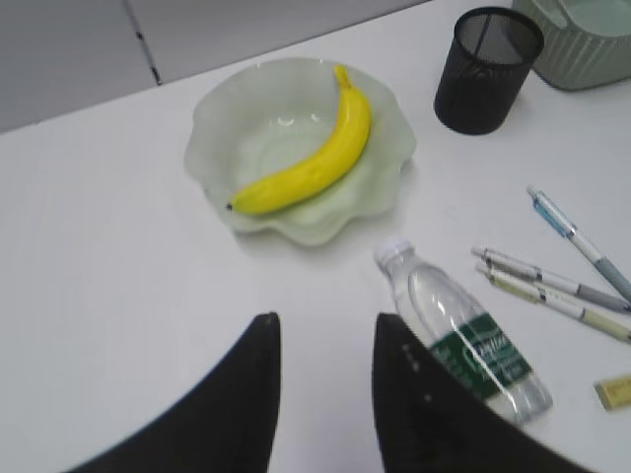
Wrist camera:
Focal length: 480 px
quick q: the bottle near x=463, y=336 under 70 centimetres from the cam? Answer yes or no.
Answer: Yes.
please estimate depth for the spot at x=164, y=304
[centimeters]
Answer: 42 centimetres.
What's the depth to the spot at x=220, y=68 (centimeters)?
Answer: 56 centimetres.
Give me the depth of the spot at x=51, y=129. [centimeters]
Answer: 52 centimetres.
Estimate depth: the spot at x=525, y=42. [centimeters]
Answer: 46 centimetres.
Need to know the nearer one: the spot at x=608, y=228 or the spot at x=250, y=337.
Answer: The spot at x=250, y=337.
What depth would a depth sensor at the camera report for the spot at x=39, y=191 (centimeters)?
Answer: 48 centimetres.
